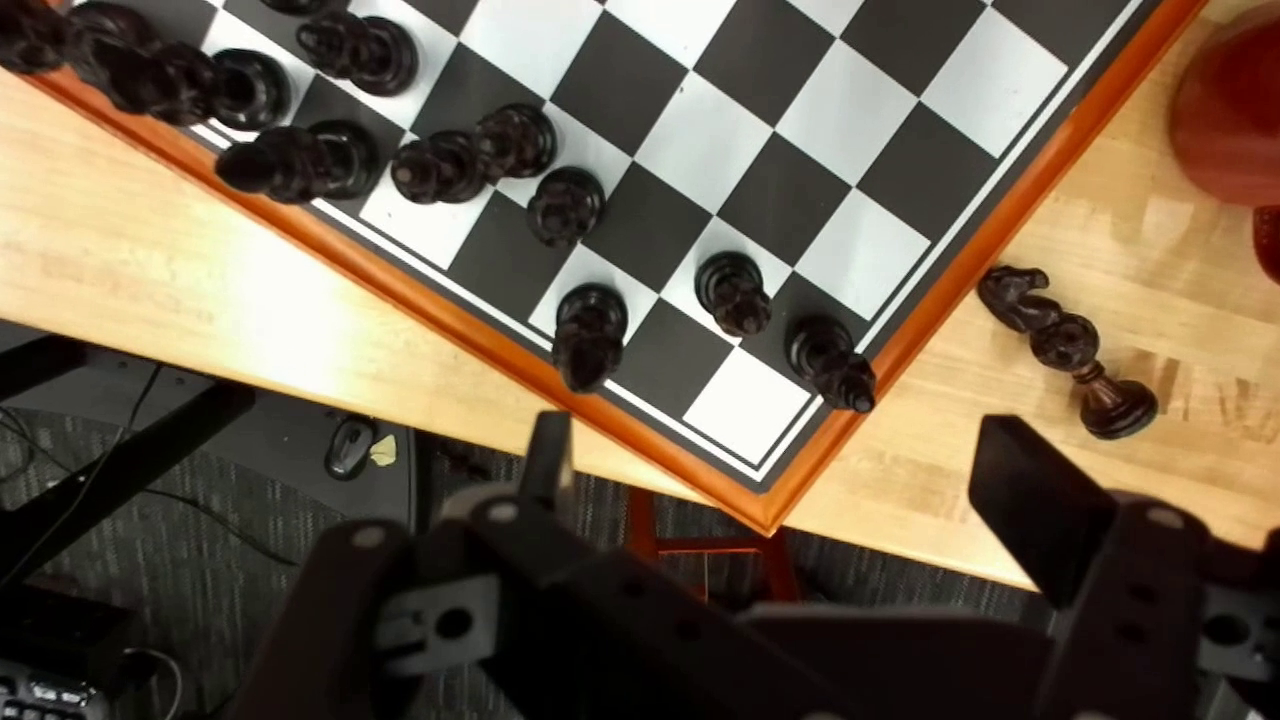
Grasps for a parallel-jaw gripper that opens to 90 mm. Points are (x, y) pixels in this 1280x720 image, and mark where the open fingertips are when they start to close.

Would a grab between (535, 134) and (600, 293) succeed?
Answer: No

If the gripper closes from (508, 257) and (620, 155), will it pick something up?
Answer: Yes

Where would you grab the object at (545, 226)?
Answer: [[522, 229], [605, 185]]

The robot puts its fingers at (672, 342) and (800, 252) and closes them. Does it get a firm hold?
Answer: Yes

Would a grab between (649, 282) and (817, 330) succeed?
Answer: Yes

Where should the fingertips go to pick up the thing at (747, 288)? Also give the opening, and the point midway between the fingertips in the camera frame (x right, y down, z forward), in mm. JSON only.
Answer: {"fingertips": [[706, 255], [762, 339]], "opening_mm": 38, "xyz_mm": [35, -23, 269]}

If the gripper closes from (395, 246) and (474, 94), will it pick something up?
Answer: No

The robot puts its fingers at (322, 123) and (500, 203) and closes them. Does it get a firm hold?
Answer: No

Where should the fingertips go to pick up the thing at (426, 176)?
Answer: [[416, 108], [448, 231]]

